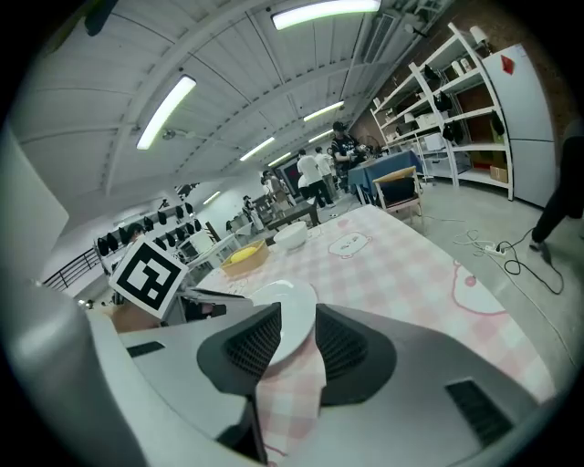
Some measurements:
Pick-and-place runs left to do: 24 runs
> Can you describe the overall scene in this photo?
A gripper reaches over a table with a pink and white checked cloth that holds some dishes. Behind it is a large, bright indoor workspace with several people, shelves and long ceiling lights.
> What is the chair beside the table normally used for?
Sitting on
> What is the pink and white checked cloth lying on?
The checked cloth is lying on the table.
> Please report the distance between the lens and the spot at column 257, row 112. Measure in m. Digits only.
2.78
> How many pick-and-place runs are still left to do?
There are 24 runs left to do.
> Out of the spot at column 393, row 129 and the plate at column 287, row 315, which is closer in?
plate at column 287, row 315
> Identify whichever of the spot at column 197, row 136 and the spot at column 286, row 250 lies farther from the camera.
spot at column 197, row 136
